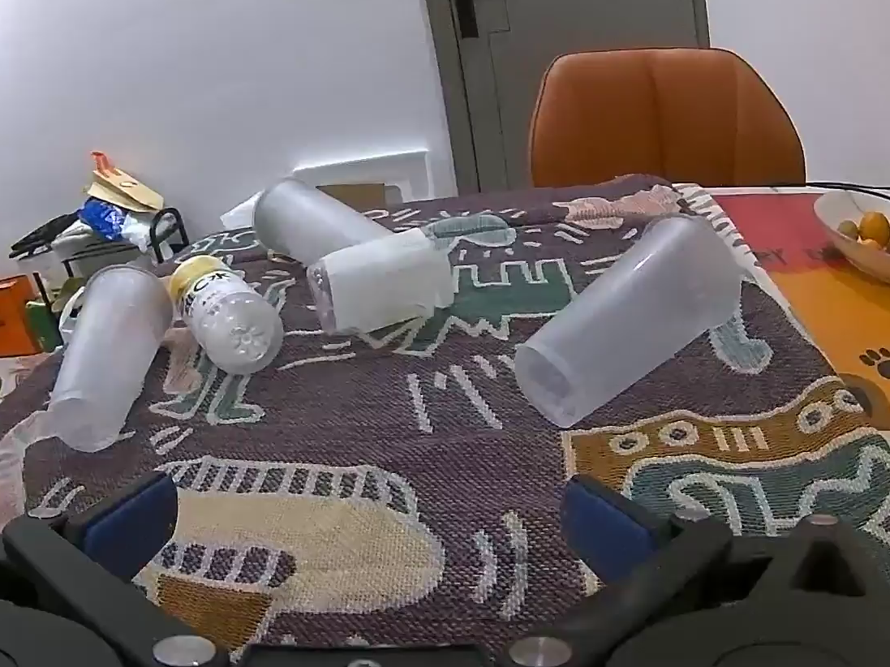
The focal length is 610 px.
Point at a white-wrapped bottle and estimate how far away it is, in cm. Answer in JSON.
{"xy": [231, 321], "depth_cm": 44.5}
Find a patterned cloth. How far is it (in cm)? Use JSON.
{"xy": [371, 490], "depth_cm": 32.5}
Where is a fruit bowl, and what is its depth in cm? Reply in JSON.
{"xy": [835, 208], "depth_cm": 47.2}
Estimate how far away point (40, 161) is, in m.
2.119
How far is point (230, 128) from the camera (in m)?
1.958
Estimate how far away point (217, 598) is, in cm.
27.7
